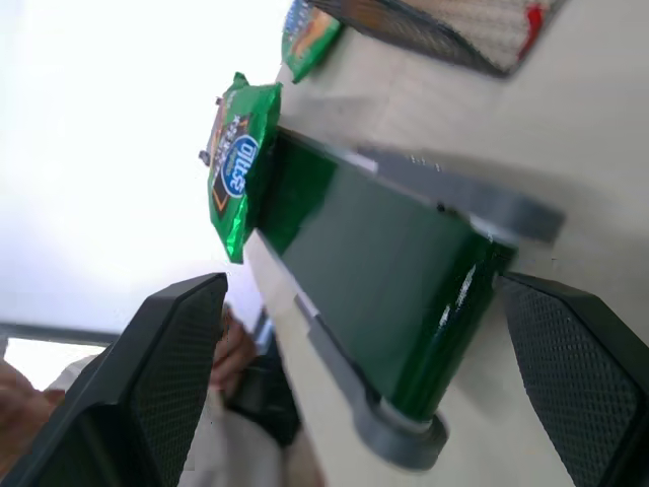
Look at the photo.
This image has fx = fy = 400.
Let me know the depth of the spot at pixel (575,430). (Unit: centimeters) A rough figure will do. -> ~7 cm.
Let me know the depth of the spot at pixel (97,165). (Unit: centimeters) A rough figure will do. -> ~87 cm.
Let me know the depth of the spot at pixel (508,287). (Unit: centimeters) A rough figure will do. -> ~10 cm.
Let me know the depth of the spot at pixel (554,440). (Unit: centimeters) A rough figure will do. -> ~8 cm.
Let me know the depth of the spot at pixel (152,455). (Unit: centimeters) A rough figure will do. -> ~6 cm.
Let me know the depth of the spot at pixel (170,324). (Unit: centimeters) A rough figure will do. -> ~7 cm.
